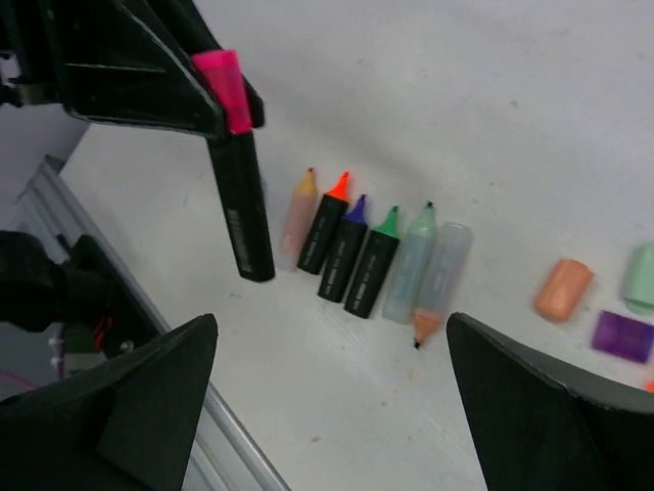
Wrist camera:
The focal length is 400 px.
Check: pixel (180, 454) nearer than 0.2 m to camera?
Yes.
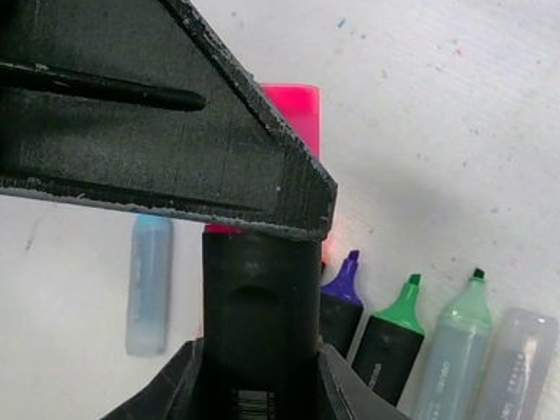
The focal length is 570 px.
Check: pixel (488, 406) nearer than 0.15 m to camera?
No.
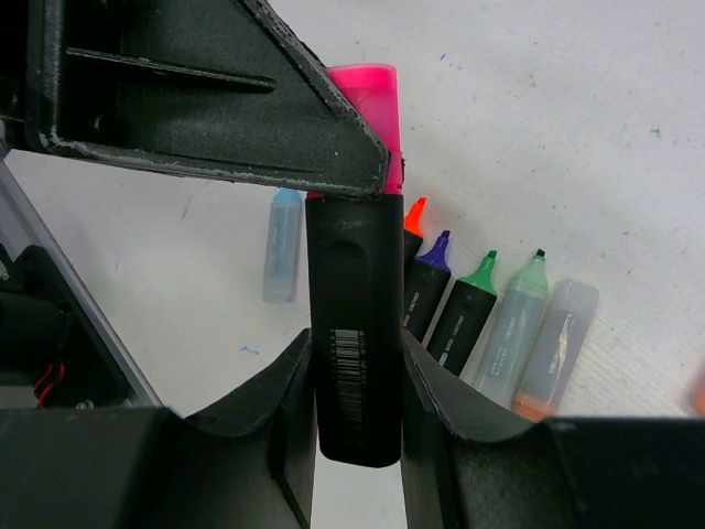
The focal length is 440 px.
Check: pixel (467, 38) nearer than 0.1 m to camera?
No.
